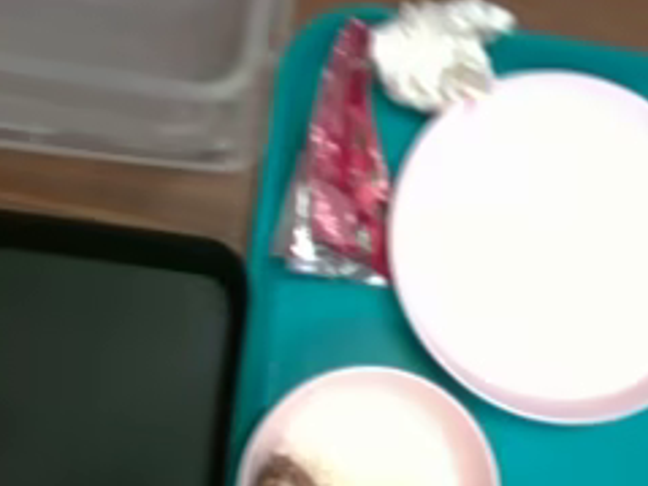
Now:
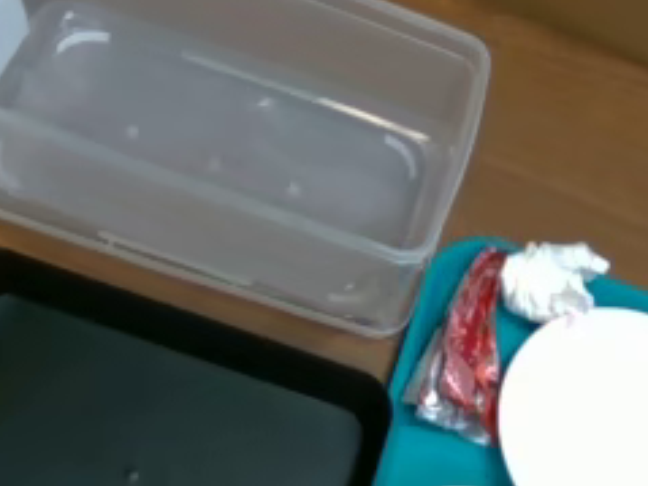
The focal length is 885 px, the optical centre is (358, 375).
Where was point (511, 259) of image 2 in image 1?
[382, 31]
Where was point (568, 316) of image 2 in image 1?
[465, 99]
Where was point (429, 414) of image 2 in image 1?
[304, 265]
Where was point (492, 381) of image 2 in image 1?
[380, 202]
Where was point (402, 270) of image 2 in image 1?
[227, 103]
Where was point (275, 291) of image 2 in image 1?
[85, 139]
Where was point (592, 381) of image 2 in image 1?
[507, 176]
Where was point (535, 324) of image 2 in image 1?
[426, 115]
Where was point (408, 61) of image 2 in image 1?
out of view
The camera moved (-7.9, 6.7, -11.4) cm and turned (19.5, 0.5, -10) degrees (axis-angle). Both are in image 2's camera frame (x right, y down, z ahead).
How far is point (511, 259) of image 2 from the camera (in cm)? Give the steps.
Match in image 1: (382, 31)
Lens distortion: small
Corrected for the turn = (382, 31) rotated by (-19.5, -0.5, 10) degrees = (403, 355)
Parallax in x = 403 - 511 = -108 px
Pixels from centre = 403 - 358 = 45 px
Depth = (focal length · move right - pixels from centre · move ahead) / parallax = (885 · (-7.9) - 45 · (-11.4)) / (-108) = (-6991.5 - (-513)) / (-108) = -6478.5 / (-108) = 60.0 cm
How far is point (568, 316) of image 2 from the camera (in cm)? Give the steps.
Match in image 1: (465, 99)
Lens distortion: small
Corrected for the turn = (465, 99) rotated by (-19.5, -0.5, 10) degrees = (471, 428)
Parallax in y = 428 - 316 = 112 px
Pixels from centre = 428 - 375 = 53 px
Depth = (focal length · move down - pixels from centre · move ahead) / parallax = (885 · 6.7 - 53 · (-11.4)) / 112 = (5929.5 - (-604.2)) / 112 = 6533.7 / 112 = 58.3 cm
